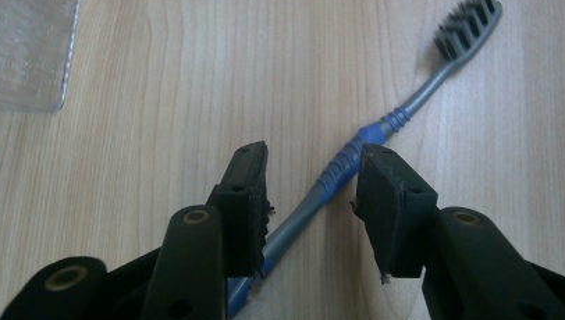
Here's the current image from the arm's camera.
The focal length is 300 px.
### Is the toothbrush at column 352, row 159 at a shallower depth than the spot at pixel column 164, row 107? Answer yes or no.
yes

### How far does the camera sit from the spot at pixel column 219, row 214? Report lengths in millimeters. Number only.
74

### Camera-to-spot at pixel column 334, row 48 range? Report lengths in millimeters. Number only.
140

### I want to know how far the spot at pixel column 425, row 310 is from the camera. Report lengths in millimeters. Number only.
119

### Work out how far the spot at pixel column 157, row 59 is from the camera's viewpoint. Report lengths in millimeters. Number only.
158

